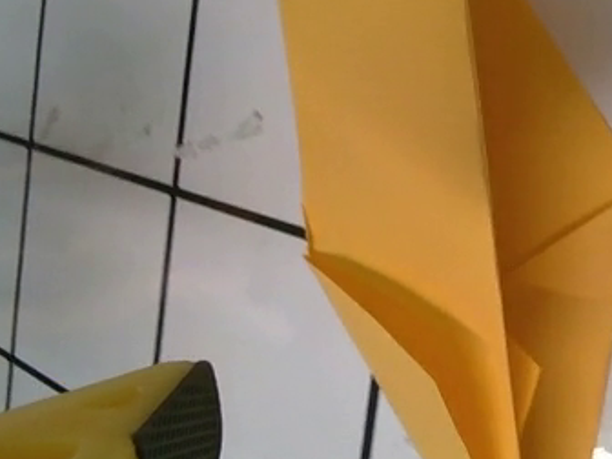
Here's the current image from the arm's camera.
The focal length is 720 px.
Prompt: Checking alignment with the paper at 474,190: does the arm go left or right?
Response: Right.

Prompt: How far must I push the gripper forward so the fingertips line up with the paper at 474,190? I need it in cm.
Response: 6.7 centimeters.

